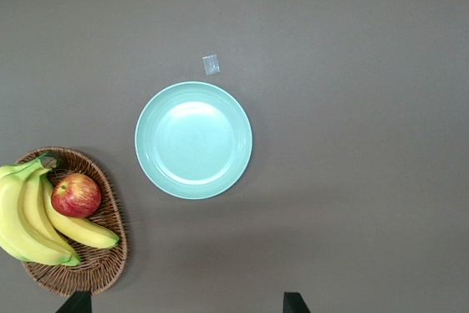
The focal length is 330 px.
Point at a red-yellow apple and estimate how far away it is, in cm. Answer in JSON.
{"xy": [77, 194], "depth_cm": 51.7}
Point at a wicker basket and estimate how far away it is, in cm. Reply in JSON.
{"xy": [102, 264], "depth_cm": 59.7}
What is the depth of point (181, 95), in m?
0.55
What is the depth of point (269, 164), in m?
0.56
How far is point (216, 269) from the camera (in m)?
0.60
